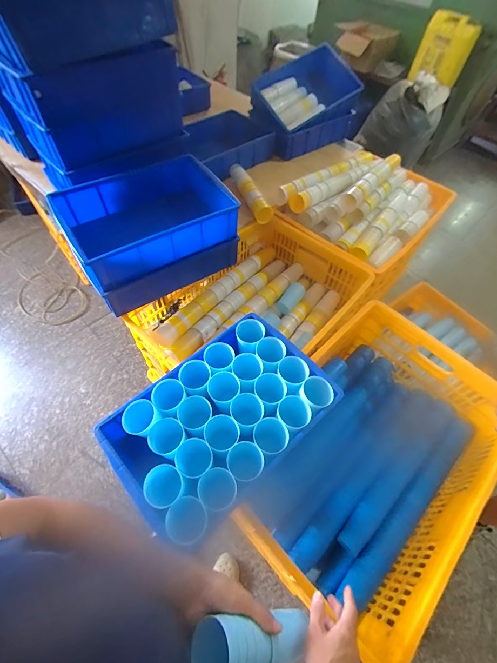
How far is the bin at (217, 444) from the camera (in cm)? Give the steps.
Opposite edges: (132, 500), (316, 365)
Actual size ≈ 45.2 cm
Size in the image = √((316 - 132)² + (500 - 365)²) = 228 px
Focal length ≈ 300 px
Distance = focal length × actual size / size in the image = 300 × 45.2 / 228 = 59.5 cm
